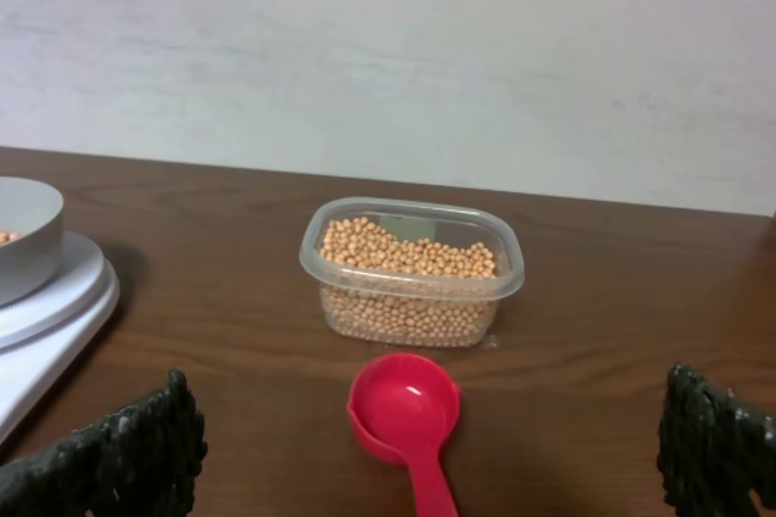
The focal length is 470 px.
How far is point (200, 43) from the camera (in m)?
0.524
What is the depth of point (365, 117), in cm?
57.8
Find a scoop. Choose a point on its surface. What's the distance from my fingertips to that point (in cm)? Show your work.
Where the fingertips would meet: at (421, 427), depth ≈ 9.5 cm
Scoop: at (405, 410), depth ≈ 28.7 cm
Ahead = object depth − fingertip depth = 28.7 − 9.5 = 19.2 cm
Right of the fingertips ≈ -1.0 cm
Down from the fingertips ≈ 6.0 cm
Straight-line distance = √(ahead² + right² + down²) = √(19.2² + (-1.0)² + 6.0²) = 20.1 cm
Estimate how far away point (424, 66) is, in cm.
55.1
